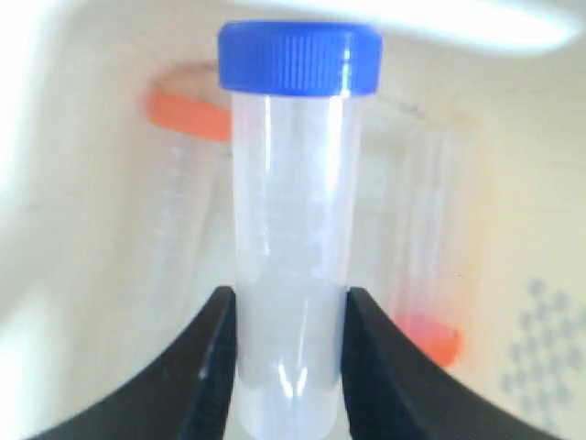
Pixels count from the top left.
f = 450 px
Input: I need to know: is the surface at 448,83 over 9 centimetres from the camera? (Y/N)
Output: Y
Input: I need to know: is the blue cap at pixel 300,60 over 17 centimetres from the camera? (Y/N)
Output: N
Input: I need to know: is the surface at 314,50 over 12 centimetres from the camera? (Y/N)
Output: N
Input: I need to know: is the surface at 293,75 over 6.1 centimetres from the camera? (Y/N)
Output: Y
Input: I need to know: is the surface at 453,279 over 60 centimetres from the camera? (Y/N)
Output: N
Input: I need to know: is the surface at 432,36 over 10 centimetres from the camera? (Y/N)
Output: Y
